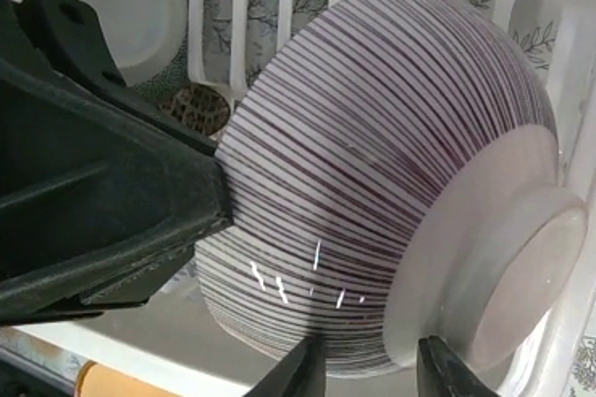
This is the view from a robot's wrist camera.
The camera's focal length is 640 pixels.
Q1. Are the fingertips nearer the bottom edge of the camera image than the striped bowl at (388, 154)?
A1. yes

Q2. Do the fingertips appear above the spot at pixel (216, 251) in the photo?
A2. no

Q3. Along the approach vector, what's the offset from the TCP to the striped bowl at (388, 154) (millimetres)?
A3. 21

